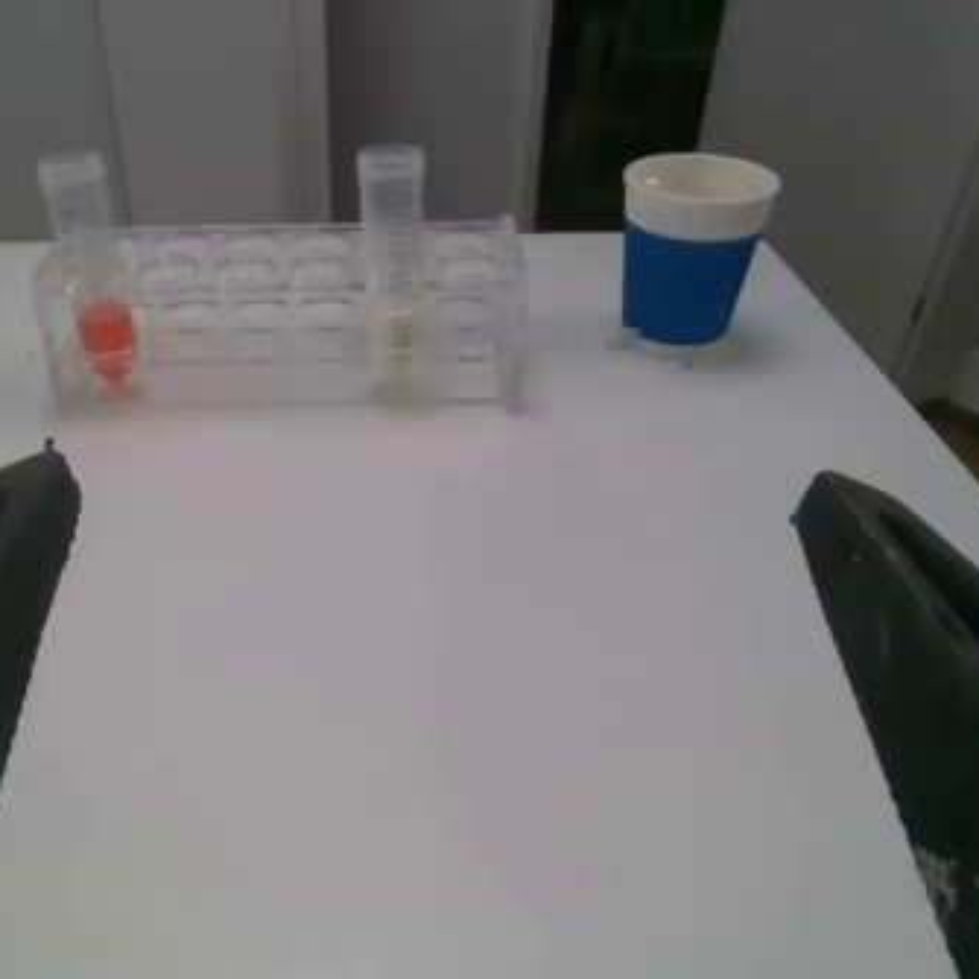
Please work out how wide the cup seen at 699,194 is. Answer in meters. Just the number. 0.063
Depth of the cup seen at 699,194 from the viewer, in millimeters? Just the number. 517
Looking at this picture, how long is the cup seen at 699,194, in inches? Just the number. 4.1
